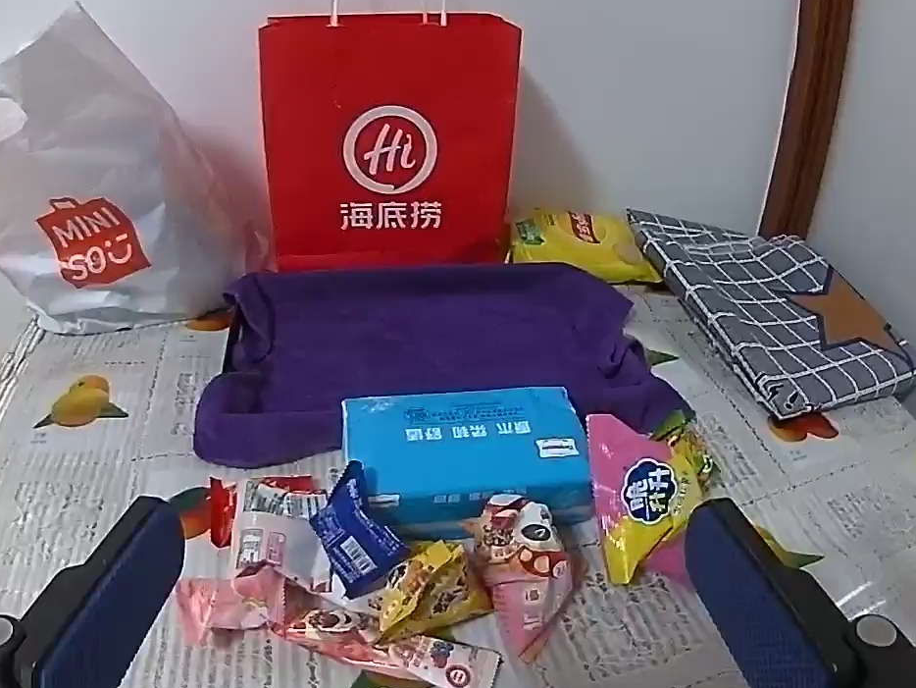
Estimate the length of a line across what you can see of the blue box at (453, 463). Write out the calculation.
Physical span ≈ 13.7 cm
Endpoints: (364, 469), (588, 456)
Span in pixels = √((588 − 364)² + (469 − 456)²) = 224 px
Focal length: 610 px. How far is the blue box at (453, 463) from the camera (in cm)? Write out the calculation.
Depth = focal length × physical span ÷ span in pixels = 610 × 13.7 ÷ 224 = 37.3 cm
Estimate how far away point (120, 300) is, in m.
0.517
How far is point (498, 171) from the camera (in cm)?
55.2
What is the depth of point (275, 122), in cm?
49.6
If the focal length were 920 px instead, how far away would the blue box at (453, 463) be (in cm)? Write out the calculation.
Depth = focal length × physical span ÷ span in pixels = 920 × 13.7 ÷ 224 = 56.3 cm
